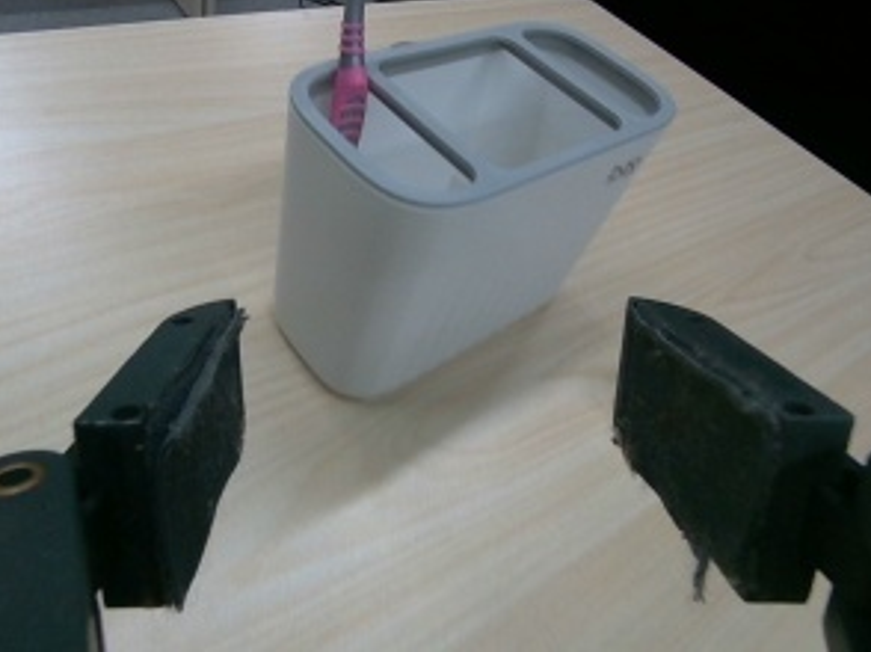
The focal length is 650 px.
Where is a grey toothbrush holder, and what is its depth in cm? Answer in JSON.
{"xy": [451, 220], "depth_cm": 19.0}
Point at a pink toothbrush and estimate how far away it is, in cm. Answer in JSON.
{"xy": [351, 66], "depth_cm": 21.1}
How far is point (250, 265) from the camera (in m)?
0.304
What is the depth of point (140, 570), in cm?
7.0
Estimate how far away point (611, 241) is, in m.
0.377
